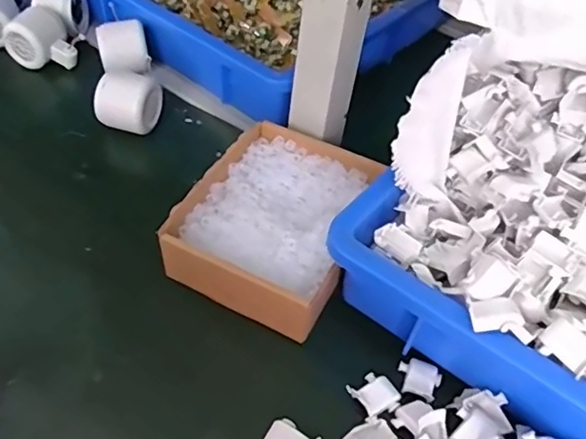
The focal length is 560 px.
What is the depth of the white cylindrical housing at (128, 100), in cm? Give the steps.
Edges: (93, 103), (163, 103)
Real size ~ 7.2 cm
Size in the image = 163 - 93 = 70 px
Distance from the camera = focal length * real size / size in the image = 560 * 7.2 / 70 = 57.6 cm
